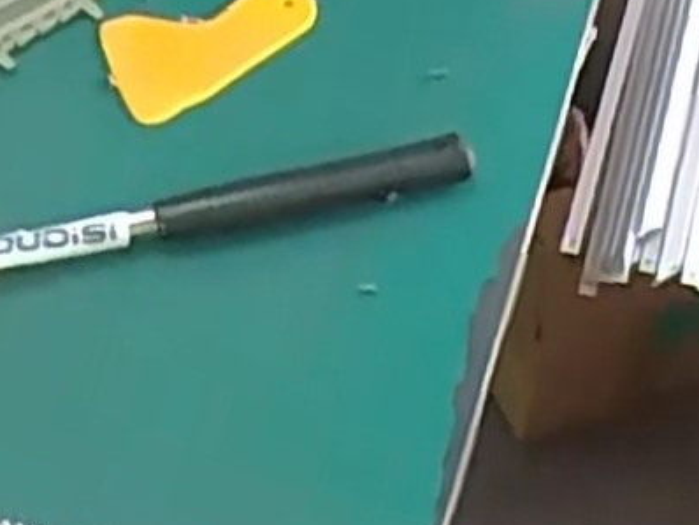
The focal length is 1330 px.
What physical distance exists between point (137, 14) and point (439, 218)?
0.573 ft

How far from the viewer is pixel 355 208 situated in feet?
1.811

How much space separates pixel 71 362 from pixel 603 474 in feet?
2.829

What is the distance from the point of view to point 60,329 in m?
0.545

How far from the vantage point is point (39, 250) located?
20.54 inches

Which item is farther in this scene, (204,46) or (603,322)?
(603,322)

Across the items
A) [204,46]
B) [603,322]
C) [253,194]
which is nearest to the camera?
[253,194]

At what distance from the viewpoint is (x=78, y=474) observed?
1.883 ft

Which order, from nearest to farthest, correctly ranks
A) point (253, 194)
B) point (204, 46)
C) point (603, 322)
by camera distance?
point (253, 194) < point (204, 46) < point (603, 322)

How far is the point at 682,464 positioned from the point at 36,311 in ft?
3.015

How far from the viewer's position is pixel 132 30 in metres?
0.609

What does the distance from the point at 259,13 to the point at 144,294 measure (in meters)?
0.161

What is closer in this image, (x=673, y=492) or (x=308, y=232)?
(x=308, y=232)

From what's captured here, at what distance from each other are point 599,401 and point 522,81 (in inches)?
22.06

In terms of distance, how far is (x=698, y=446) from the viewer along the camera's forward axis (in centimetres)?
131.4

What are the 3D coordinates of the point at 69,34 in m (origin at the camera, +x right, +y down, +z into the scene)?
(-0.128, -0.104, 0.603)

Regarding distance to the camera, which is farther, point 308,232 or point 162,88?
point 162,88

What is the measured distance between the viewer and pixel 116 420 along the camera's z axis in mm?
570

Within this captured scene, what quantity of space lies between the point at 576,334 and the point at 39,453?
76.0cm

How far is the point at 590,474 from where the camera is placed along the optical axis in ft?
4.311

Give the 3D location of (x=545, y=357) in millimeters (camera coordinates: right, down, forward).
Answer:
(184, 89, 1256)

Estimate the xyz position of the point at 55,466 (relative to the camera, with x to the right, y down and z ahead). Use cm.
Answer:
(-12.6, 8.7, 56.9)

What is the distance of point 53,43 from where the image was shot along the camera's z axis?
0.597m
